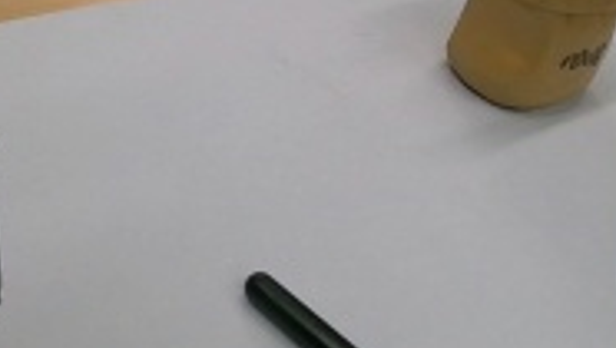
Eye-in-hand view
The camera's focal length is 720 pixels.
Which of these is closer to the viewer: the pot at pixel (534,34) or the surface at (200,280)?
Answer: surface at (200,280)
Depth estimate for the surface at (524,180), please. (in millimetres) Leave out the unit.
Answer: 353
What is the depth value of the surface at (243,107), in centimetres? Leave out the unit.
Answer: 36.2
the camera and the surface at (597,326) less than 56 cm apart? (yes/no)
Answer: Yes
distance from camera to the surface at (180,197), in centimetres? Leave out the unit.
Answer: 30.8
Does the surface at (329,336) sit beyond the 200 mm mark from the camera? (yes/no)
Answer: Yes
